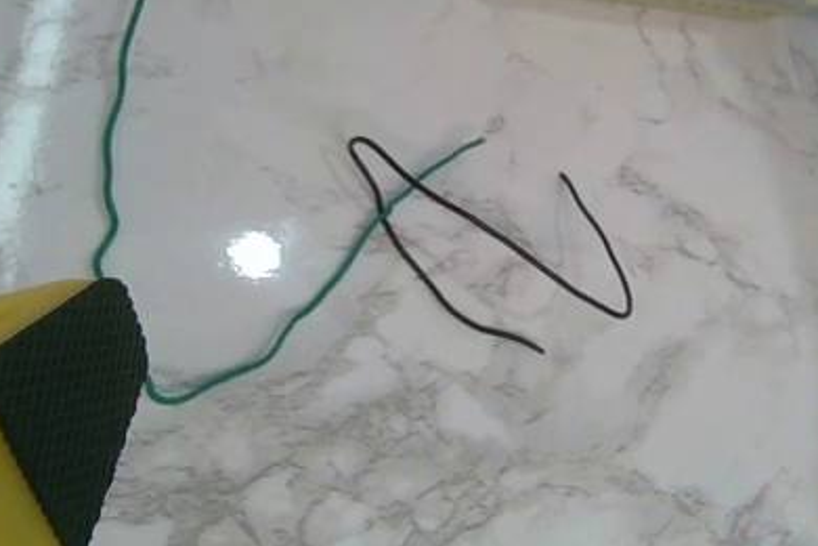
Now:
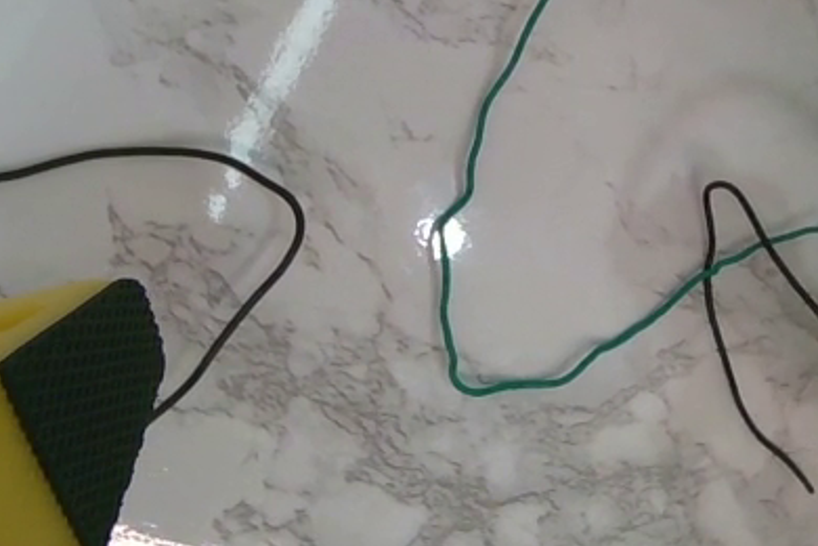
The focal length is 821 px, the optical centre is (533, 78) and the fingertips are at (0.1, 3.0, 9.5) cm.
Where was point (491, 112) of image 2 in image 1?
[115, 142]
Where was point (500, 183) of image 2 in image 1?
[147, 204]
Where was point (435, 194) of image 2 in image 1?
[81, 235]
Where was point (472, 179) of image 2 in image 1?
[114, 209]
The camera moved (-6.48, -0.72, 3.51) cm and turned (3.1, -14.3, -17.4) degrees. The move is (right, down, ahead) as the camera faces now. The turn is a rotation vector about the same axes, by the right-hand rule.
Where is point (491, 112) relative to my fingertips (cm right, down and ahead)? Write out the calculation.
In image 1: (115, 142)
Lens distortion: small
Without the rotation = (115, 142) rotated by (-3.1, 14.3, 17.4) degrees = (339, 91)
Shift in x = 339 - 491 = -152 px
Pixels from centre = 339 - 533 = -194 px
Depth = (focal length · move right - pixels from centre · move ahead) / shift = (821 · (-6.48) - (-194) · 3.51) / (-152) = (-5320.08 - (-680.94)) / (-152) = -4639.14 / (-152) = 30.5 cm
Right of the camera = (x - centre x) · depth / focal length = (491 - 533) · 30.5 / 821 = -1.6 cm
Down from the camera = (y - centre y) · depth / focal length = (112 - 78) · 30.5 / 821 = 1.3 cm
From the fingertips = (right, down, depth) - fingertips = (-1.6, 1.3, 30.5) - (0.1, 3.0, 9.5) = (-1.7, -1.7, 21.0) cm
Between the fingers? no
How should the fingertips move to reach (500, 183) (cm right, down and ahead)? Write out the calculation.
In image 1: (147, 204)
Lens distortion: small
Without the rotation = (147, 204) rotated by (-3.1, 14.3, 17.4) degrees = (347, 154)
Shift in x = 347 - 500 = -153 px
Pixels from centre = 347 - 533 = -186 px
Depth = (focal length · move right - pixels from centre · move ahead) / shift = (821 · (-6.48) - (-186) · 3.51) / (-153) = (-5320.08 - (-652.86)) / (-153) = -4667.22 / (-153) = 30.5 cm
Right of the camera = (x - centre x) · depth / focal length = (500 - 533) · 30.5 / 821 = -1.2 cm
Down from the camera = (y - centre y) · depth / focal length = (183 - 78) · 30.5 / 821 = 3.9 cm
From the fingertips = (right, down, depth) - fingertips = (-1.2, 3.9, 30.5) - (0.1, 3.0, 9.5) = (-1.3, 0.9, 21.0) cm
Between the fingers? no
